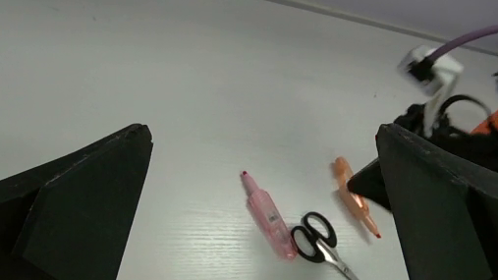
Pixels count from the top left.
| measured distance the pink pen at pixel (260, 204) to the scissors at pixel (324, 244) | 9.2cm |
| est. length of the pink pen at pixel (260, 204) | 11.6cm |
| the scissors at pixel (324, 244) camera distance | 46.4cm |
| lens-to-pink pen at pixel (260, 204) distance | 45.8cm |
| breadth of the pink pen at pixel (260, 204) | 2.9cm |
